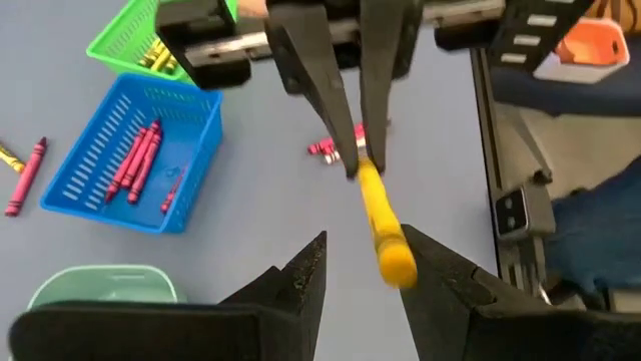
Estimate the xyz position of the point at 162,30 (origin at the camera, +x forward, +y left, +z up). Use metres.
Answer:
(0.153, 0.076, 0.073)

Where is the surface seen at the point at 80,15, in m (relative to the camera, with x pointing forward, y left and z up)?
(0.436, 0.330, 0.228)

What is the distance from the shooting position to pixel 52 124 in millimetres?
365

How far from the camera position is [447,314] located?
69mm

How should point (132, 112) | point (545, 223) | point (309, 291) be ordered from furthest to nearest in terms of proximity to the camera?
point (132, 112), point (545, 223), point (309, 291)

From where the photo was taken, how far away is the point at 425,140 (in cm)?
37.4

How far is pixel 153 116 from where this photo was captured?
14.29 inches

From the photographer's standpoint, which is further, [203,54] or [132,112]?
[132,112]

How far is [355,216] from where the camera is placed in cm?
33.3

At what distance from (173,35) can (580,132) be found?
1.600 m

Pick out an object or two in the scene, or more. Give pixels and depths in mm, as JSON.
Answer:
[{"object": "yellow crayon", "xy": [383, 223], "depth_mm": 100}]

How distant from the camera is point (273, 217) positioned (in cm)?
32.9

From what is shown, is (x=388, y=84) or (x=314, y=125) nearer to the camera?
(x=388, y=84)

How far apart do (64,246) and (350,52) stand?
0.322 m

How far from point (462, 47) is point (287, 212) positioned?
213mm

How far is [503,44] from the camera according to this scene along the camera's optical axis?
604 millimetres

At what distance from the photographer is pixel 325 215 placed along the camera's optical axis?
332 millimetres

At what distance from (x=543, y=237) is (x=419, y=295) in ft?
0.855
